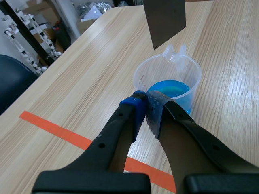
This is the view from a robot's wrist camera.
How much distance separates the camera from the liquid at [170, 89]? 263 millimetres
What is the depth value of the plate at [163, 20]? 141 millimetres
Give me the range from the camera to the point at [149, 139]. 261 millimetres
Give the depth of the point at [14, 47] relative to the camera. 1568 millimetres
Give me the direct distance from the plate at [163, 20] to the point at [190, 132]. 108 millimetres
